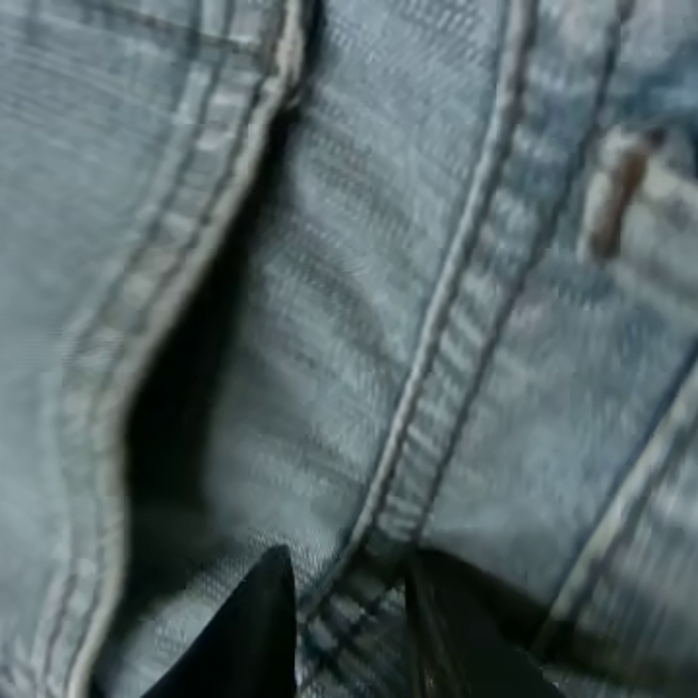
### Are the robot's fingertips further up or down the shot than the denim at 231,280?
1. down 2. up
1

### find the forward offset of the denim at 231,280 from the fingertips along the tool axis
0.024 meters

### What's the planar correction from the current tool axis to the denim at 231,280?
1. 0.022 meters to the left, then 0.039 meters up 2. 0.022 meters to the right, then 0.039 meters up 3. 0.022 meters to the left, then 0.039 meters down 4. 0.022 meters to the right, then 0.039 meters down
1

